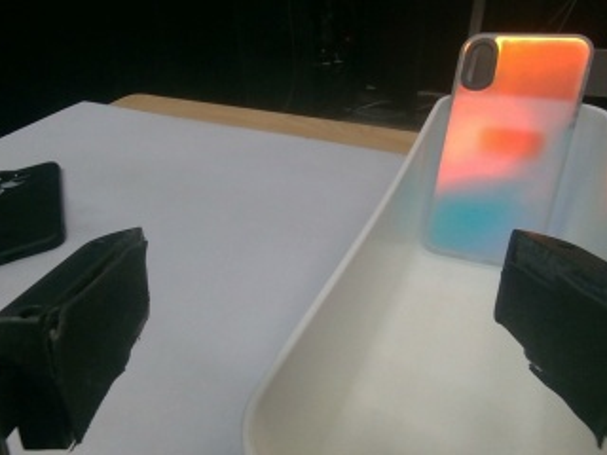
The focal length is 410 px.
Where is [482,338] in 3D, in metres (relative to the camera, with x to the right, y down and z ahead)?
(0.101, 0.063, 0.240)

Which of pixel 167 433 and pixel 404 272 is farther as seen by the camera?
pixel 404 272

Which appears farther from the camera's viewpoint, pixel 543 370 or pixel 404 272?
pixel 404 272

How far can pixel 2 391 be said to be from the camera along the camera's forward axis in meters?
0.059

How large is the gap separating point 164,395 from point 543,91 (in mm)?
290

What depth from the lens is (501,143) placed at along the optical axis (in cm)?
27.4

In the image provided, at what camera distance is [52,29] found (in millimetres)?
1170

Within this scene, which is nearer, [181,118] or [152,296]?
[152,296]

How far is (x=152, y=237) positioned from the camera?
33.8cm

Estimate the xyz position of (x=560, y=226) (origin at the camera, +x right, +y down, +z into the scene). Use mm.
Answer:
(168, -1, 278)

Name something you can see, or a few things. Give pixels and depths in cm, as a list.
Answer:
- iridescent orange-and-teal phone case (505,143): 27.3 cm
- black phone case (12,218): 35.6 cm
- long white bin (325,313): 15.2 cm

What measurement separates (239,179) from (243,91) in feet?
4.277

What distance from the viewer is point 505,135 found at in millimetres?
273

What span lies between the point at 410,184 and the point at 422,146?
26mm

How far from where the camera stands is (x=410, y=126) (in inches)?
72.84

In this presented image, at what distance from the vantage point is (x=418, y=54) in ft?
5.345

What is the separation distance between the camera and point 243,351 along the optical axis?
0.244 metres

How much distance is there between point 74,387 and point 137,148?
45.5 centimetres
